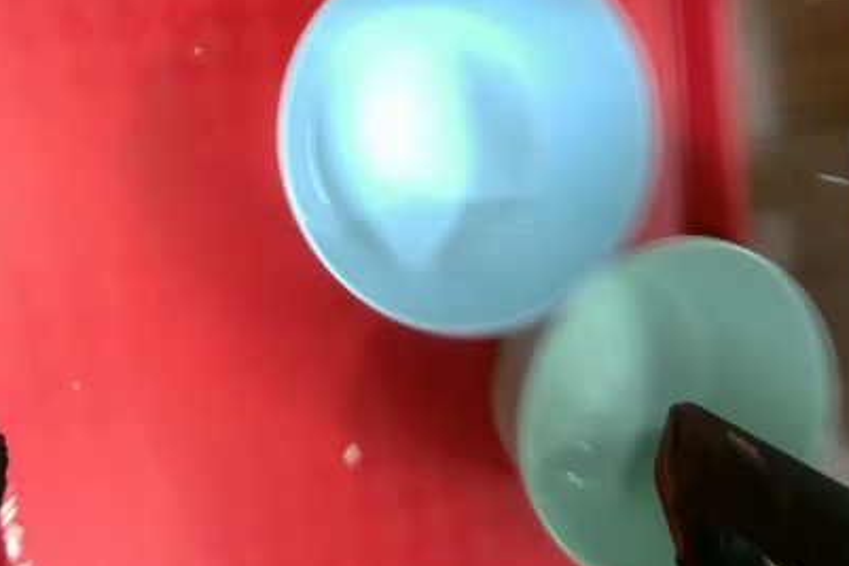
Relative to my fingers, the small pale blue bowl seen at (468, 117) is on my right.
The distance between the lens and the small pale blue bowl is twenty-five centimetres.
